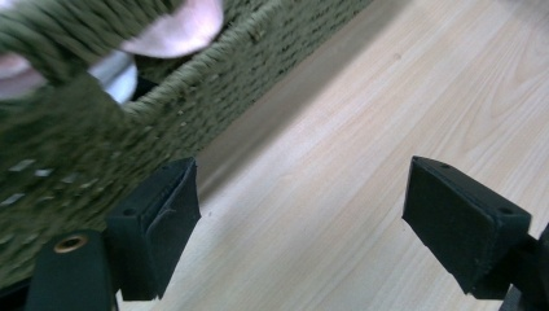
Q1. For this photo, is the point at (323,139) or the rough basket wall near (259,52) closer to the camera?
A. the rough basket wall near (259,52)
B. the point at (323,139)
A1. A. the rough basket wall near (259,52)

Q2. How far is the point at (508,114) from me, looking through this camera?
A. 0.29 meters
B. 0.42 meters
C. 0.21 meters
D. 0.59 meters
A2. C. 0.21 meters

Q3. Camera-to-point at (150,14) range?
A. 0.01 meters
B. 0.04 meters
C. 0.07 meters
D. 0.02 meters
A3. C. 0.07 meters

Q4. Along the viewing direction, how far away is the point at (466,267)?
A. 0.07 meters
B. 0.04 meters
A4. A. 0.07 meters

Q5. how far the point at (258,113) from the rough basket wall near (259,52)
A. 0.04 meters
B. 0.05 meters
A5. B. 0.05 meters

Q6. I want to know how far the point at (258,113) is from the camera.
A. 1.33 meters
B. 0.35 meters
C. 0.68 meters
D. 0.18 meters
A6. D. 0.18 meters

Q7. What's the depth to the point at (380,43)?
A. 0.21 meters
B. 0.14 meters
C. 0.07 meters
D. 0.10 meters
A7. A. 0.21 meters

